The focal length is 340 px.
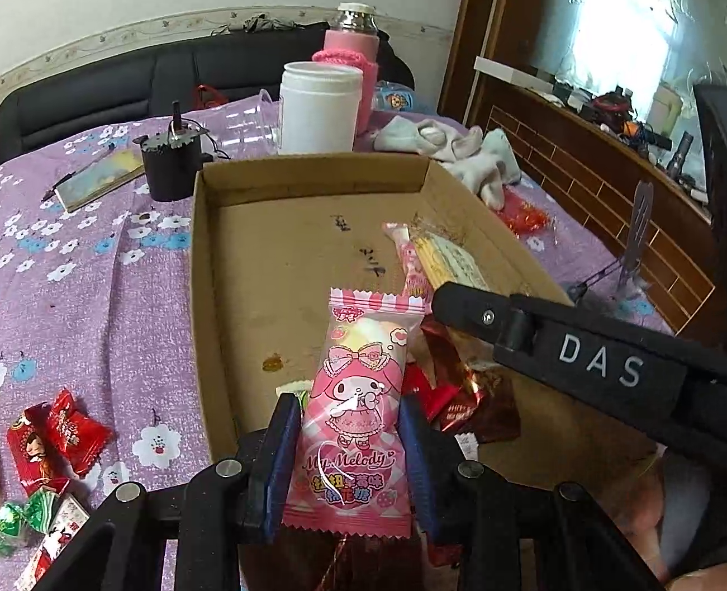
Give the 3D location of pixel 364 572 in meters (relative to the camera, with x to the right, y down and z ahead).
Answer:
(0.002, 0.094, 0.089)

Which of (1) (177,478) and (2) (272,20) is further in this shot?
(2) (272,20)

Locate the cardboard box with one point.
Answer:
[262,241]

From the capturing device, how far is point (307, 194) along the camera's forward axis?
0.915ft

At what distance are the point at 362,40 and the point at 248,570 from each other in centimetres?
47.6

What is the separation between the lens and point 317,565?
0.106 m

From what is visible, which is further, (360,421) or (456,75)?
(456,75)

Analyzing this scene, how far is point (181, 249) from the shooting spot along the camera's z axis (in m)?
0.220

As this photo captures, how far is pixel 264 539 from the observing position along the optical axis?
0.199 ft

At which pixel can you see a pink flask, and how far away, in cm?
[352,56], 33.8 cm

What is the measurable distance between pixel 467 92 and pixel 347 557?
1.675m

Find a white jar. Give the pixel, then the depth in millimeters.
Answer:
(318, 107), 293 millimeters

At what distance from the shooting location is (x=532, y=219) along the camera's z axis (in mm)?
312

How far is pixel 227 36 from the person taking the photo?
3.299 ft

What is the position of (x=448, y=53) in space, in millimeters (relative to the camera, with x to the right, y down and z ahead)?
(452, -1254, 1416)

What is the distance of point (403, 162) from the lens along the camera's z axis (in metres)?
0.293

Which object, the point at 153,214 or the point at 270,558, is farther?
the point at 153,214

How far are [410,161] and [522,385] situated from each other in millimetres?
212

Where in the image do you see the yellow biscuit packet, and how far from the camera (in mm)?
[450, 263], 169 mm

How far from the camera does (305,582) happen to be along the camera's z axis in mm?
99

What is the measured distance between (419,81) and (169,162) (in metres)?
1.633

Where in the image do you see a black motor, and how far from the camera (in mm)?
[170, 162], 250 mm
